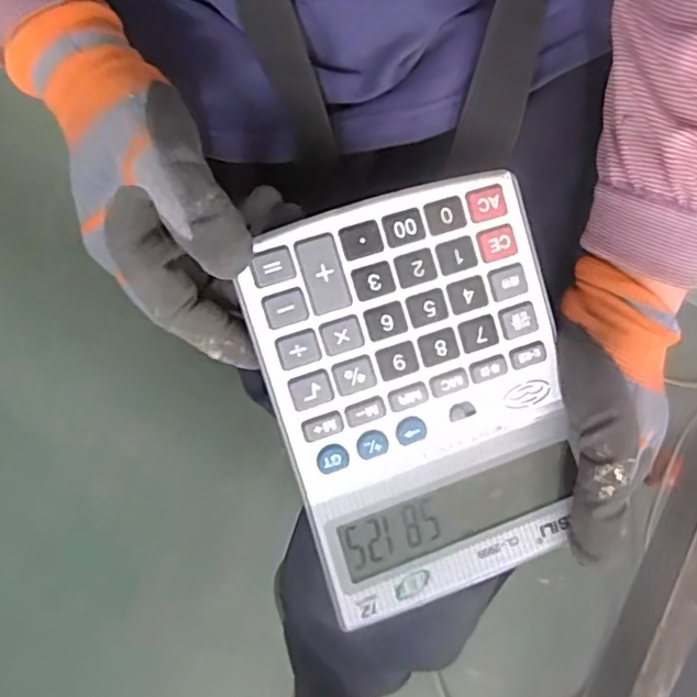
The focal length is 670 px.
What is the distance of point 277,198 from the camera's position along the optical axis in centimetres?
35.8

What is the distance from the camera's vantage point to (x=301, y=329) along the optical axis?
1.077 ft

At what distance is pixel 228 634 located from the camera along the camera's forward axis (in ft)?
3.408

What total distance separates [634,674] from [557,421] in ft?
0.990

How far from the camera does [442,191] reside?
1.056ft

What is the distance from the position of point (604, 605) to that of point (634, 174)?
30.73 inches

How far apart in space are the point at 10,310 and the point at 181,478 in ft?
1.274

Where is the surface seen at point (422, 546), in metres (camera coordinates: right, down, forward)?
(0.041, 0.095, 0.346)

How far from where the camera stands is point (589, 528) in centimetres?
32.3

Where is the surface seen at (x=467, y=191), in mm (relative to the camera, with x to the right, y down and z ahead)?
(62, -80, 321)

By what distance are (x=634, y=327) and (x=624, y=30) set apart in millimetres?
150

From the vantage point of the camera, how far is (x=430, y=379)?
1.109 ft

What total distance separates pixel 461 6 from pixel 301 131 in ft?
0.358

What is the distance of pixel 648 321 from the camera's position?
1.030 ft

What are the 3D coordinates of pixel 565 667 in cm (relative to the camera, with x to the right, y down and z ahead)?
(30.5, 42.3, 93.0)

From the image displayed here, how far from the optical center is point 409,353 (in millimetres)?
334

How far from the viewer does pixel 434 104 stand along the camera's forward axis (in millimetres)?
340
